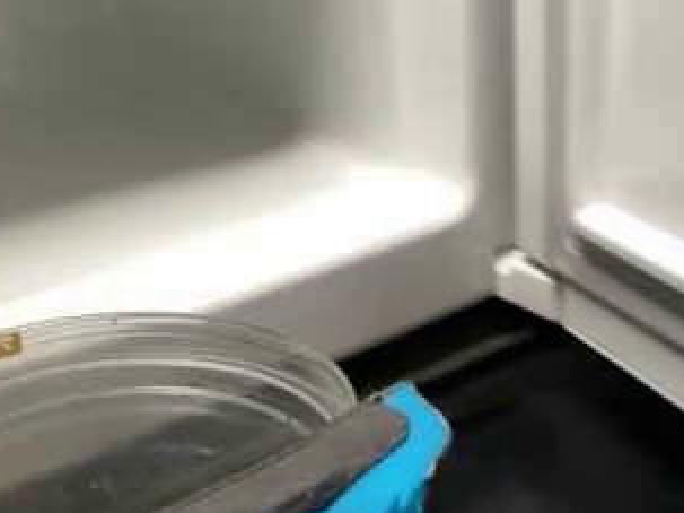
(1) What's the depth of the spot at column 671, row 82 in this frame, in mm? A rough figure will do.
Solution: 248 millimetres
(2) How far off is the spot at column 134, row 288 from whoever took this picture, in mm? A rough figure will do.
Solution: 295 millimetres
(3) Seen from the camera, which is farther off, the spot at column 265, row 48 or the spot at column 570, row 376?
Solution: the spot at column 265, row 48
(4) What depth would a depth sensor at the camera report for the spot at column 484, row 459, in mm? A rough figure will do.
Solution: 316 millimetres
(5) Tell me how far it is between the spot at column 265, row 48 and the spot at column 581, row 435. Use mm. A rough figure will do.
Solution: 199 millimetres
